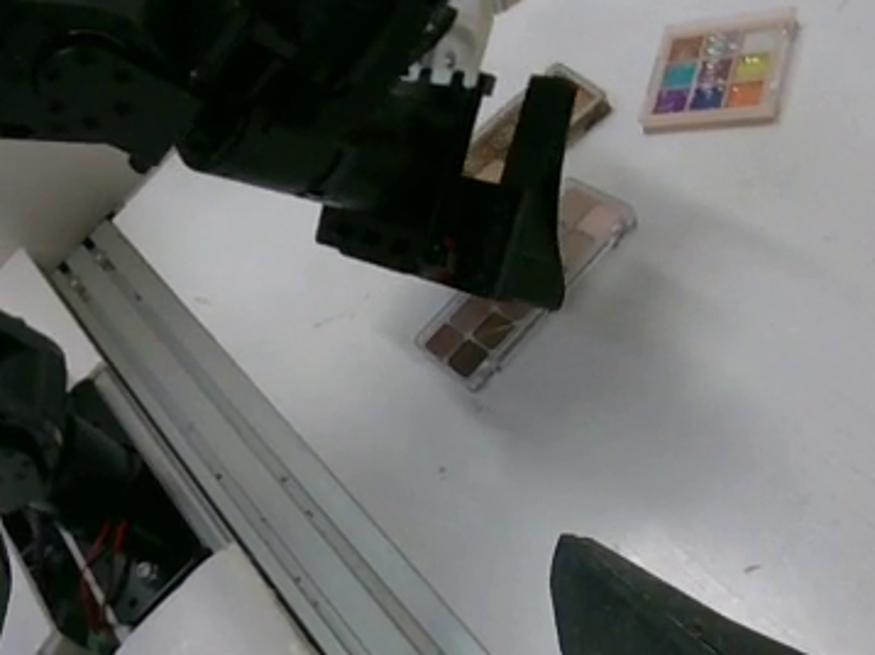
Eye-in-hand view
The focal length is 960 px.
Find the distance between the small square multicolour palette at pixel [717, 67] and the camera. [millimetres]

About 530 millimetres

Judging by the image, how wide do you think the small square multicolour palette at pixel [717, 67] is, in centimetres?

About 7 centimetres

